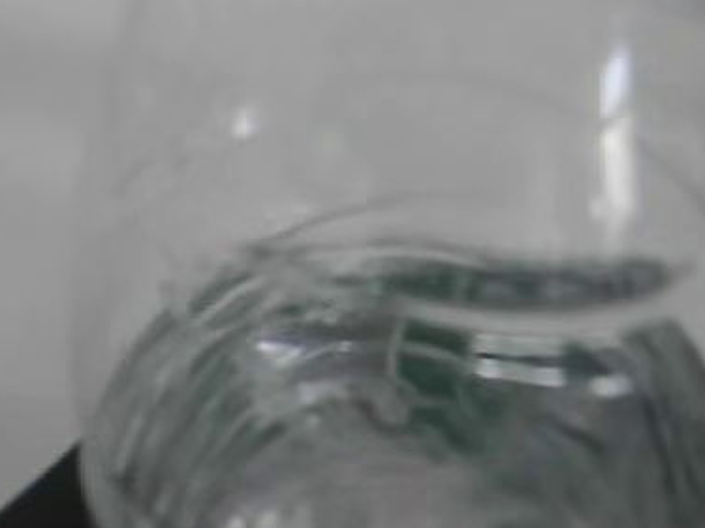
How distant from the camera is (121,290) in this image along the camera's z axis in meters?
0.248

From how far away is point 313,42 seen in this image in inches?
14.38

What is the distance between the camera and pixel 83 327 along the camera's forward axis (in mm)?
240

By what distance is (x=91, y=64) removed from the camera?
354mm

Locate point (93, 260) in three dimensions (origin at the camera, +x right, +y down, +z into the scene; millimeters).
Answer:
(-72, -1, 259)

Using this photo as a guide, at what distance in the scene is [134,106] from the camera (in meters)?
0.324

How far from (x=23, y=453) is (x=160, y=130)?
0.136 meters

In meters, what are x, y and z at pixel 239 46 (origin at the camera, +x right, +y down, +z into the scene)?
(-0.045, -0.086, 0.359)

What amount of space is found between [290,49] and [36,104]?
0.097 meters

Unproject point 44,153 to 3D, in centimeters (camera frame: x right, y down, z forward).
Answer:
(-10.0, -3.6, 30.2)

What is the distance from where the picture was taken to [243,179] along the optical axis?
0.295m

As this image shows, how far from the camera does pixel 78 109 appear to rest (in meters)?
0.326

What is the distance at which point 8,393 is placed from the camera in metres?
0.221

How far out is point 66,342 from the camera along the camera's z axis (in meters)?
0.236

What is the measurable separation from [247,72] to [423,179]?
87mm

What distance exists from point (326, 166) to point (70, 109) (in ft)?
0.313
